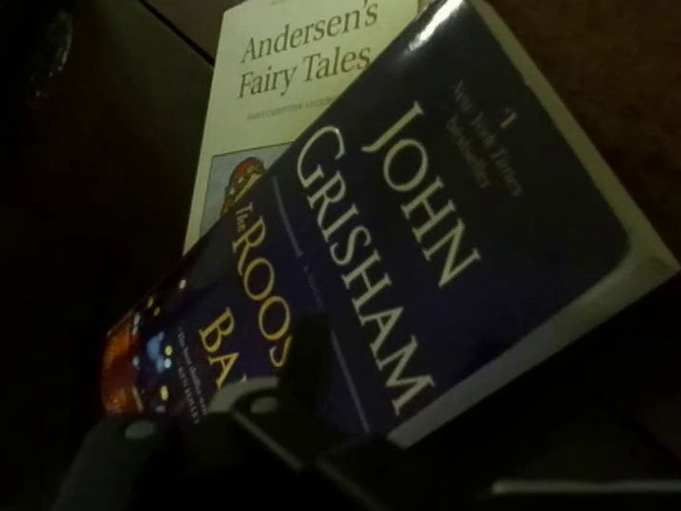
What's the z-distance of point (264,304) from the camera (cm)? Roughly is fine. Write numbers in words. Twenty-two centimetres
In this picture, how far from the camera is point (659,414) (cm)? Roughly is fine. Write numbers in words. Eighteen centimetres
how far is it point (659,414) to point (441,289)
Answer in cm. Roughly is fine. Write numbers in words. Seven centimetres
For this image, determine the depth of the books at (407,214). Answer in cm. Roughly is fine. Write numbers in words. Nineteen centimetres
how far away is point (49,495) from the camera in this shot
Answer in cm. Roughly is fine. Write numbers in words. Thirty-nine centimetres
